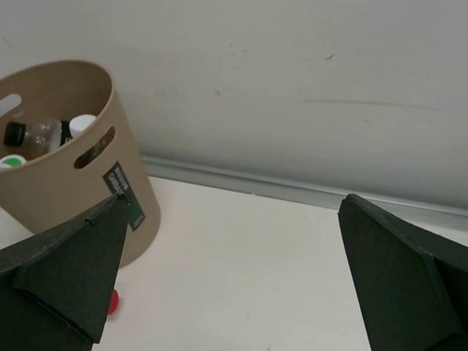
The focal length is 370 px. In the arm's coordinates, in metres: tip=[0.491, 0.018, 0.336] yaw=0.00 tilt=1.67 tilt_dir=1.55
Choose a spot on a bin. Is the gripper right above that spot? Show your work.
Bin: at (46, 191)
Going straight down, the gripper lands: below the picture
Error right in the picture: about -0.214 m
Error up in the picture: about 0.151 m
Picture right, in the arm's axes = (cos(yaw), sin(yaw)) = (cos(0.00), sin(0.00)) = (1.000, 0.000)
Picture up, in the arm's axes = (-sin(yaw), cos(yaw)) = (0.000, 1.000)
Move = error right * picture right + error up * picture up = -0.214 * (1.000, 0.000) + 0.151 * (0.000, 1.000) = (-0.214, 0.151) m
New position = tip + move = (0.491, 0.018) + (-0.214, 0.151) = (0.277, 0.169) m
Distance to move = sqrt((-0.214)^2 + 0.151^2) = 0.262 m
Lined up (within 0.02 m)? 0.262 >= 0.02, so no
